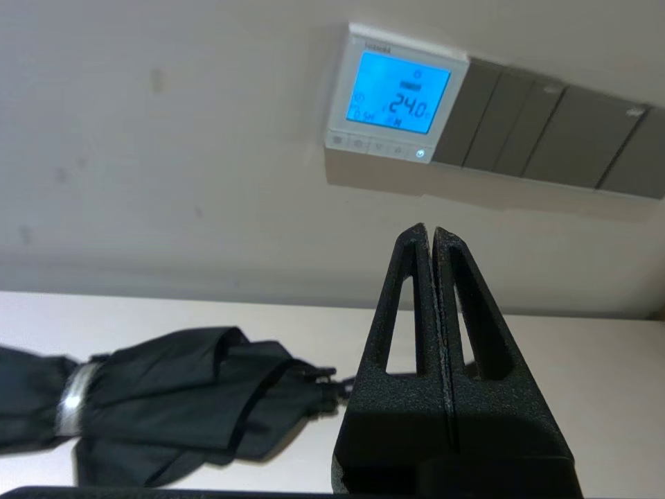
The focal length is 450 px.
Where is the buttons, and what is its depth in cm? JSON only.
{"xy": [378, 146], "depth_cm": 33.9}
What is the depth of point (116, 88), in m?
0.289
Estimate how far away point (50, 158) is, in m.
0.312
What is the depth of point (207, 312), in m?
0.393
